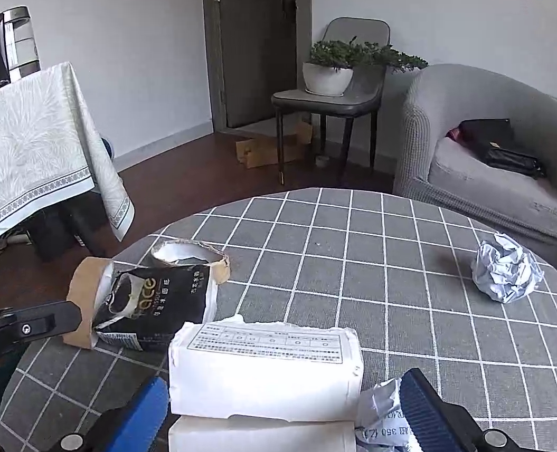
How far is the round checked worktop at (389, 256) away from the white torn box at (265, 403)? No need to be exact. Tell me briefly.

It comes to 18cm.

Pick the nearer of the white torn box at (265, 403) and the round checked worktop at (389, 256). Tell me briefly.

The closer one is the white torn box.

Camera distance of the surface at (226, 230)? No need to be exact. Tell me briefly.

The camera is 29cm from the surface at (226, 230).

